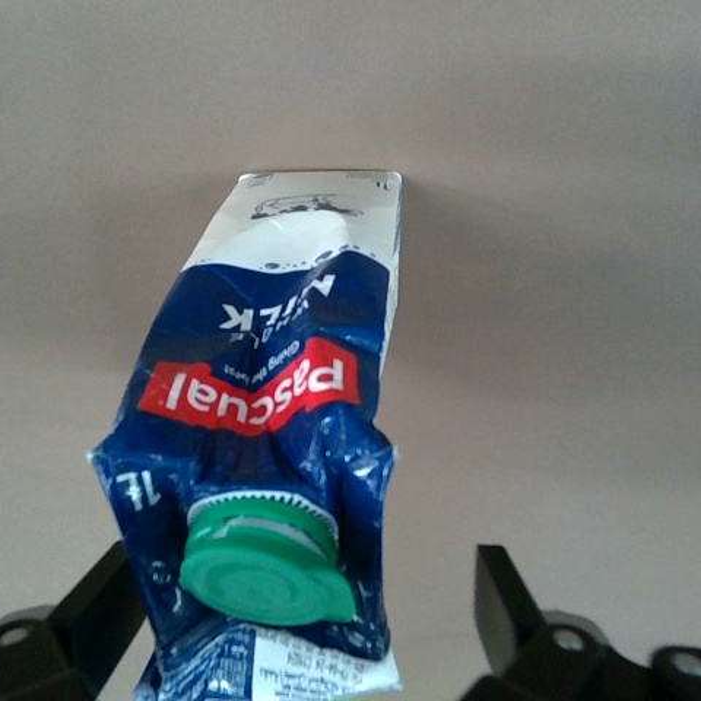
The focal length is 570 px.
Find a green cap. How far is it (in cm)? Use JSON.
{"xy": [260, 555], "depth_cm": 9.9}
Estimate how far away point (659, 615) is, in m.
0.434
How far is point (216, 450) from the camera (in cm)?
11.3
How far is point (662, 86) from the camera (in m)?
0.232
